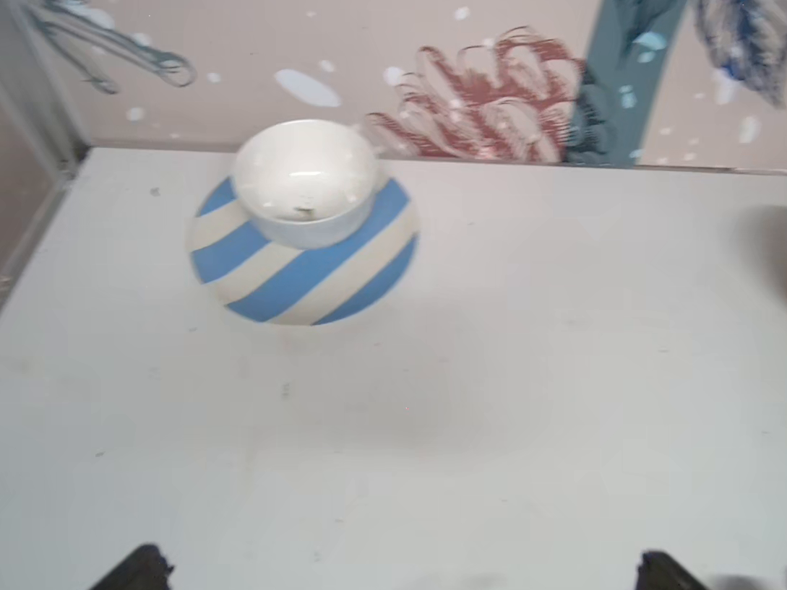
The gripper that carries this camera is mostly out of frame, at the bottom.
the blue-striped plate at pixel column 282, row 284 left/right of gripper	left
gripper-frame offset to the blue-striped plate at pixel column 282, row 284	4.1 inches to the left, then 3.6 inches down, then 12.2 inches forward
